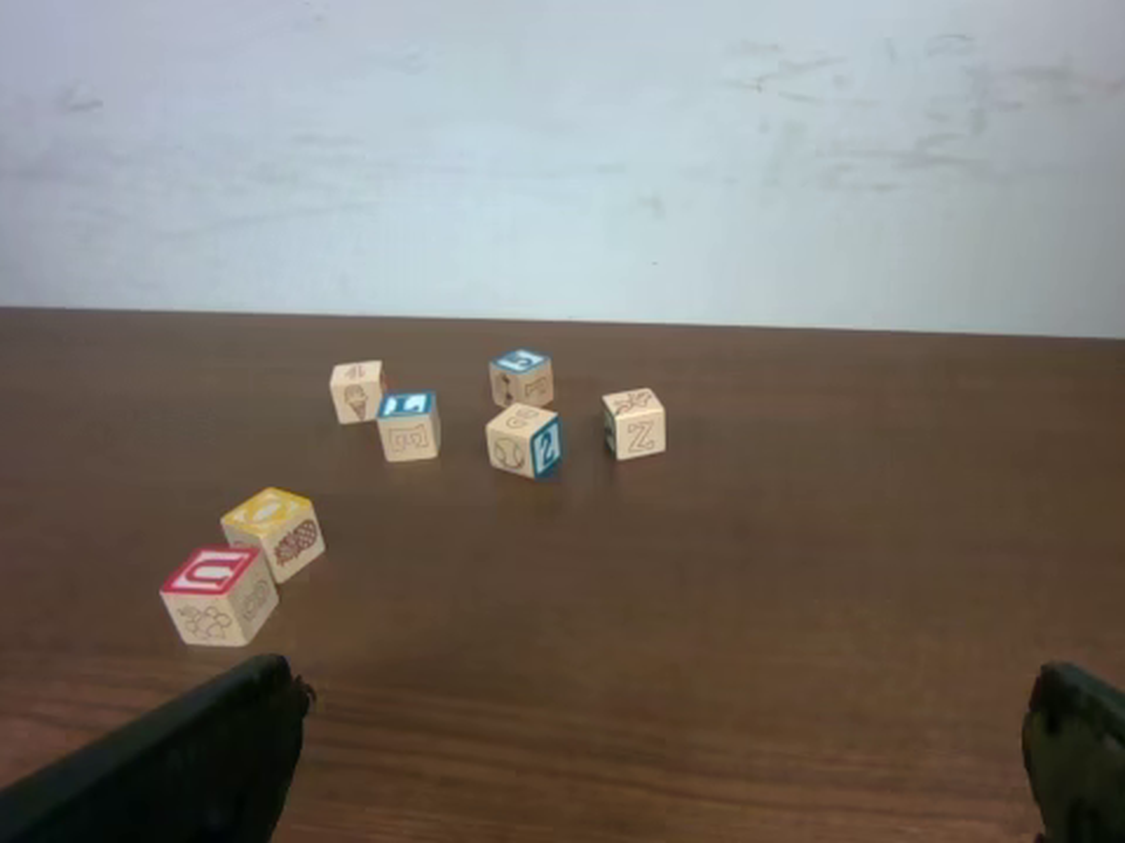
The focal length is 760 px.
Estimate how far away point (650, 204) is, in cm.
58.5
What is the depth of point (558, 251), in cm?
61.2
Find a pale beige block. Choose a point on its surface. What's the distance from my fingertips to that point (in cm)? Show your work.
Where the fingertips would meet: pixel (657, 698), depth ≈ 9.5 cm
Pale beige block: pixel (631, 408), depth ≈ 44.5 cm
Forward = object depth - fingertip depth = 44.5 - 9.5 = 35.0 cm
Right of the fingertips ≈ -1.6 cm
Down from the fingertips ≈ -4.1 cm
Straight-line distance = √(forward² + right² + down²) = √(35.0² + (-1.6)² + (-4.1)²) = 35.3 cm
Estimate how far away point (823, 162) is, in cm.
55.3
